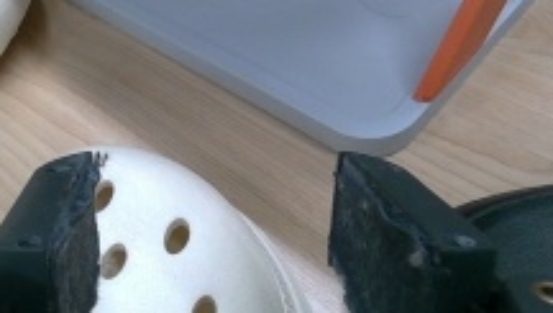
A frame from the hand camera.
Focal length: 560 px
Out of point 331,304 and point 321,32, closest to the camera is point 331,304.
Point 139,278 and point 90,26 sit about 0.194 m from each other.
The difference in camera distance, point 90,26 minus point 139,278, is 0.154 m.
From the look of it, point 426,6 is 0.260 m from the camera.
